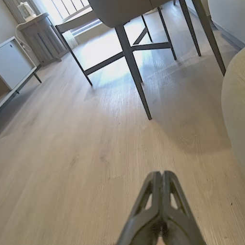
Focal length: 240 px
Q1. Does the spot at (123, 128) lie beyond 2000 mm of the camera? (yes/no)
A1. no

Q2. between the spot at (178, 156) and the spot at (53, 4) which is further from camera
A2. the spot at (53, 4)

Q3. Checking: how far is the spot at (191, 118) from my camera right now, in mm?
A3. 945 mm

Q4. What depth does the camera see the spot at (85, 232) at, in mm?
A4. 747 mm

Q5. Tell me how much more distant the spot at (156, 77) is than the spot at (157, 117). I need it in mm.
A5. 375 mm

